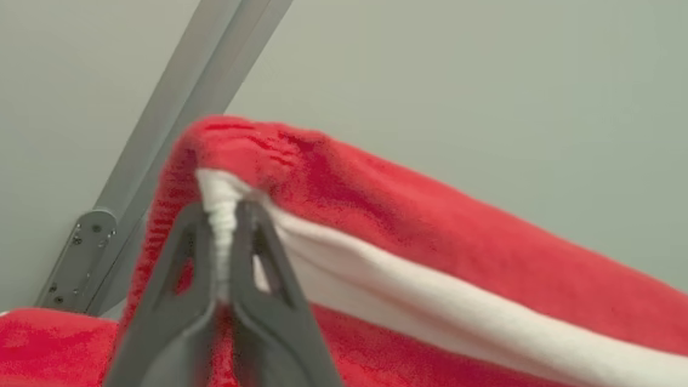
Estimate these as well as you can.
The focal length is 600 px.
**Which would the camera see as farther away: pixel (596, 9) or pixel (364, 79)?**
Pixel (596, 9)

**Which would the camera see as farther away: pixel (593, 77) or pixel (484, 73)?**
Pixel (593, 77)

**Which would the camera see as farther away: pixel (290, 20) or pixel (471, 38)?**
Pixel (471, 38)

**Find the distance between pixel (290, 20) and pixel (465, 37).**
165 mm

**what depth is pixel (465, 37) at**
480 mm

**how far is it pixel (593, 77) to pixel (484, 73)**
138 mm

